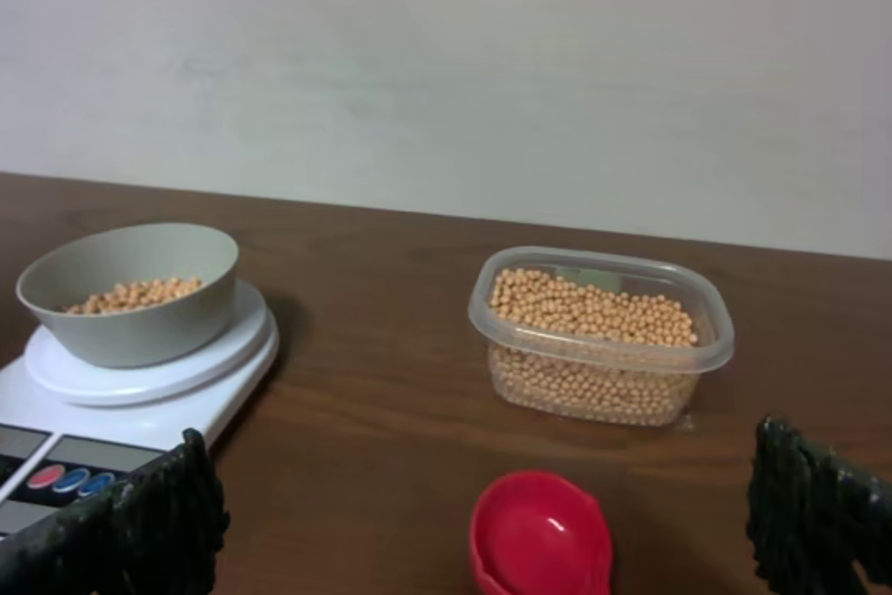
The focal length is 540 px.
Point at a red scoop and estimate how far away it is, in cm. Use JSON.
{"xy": [539, 528], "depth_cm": 27.0}
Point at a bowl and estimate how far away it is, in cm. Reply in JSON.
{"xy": [139, 337], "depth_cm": 29.8}
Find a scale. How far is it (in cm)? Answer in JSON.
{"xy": [61, 422], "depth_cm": 29.8}
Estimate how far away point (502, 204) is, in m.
0.62
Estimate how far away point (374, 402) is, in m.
0.35
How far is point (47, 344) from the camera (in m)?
0.33
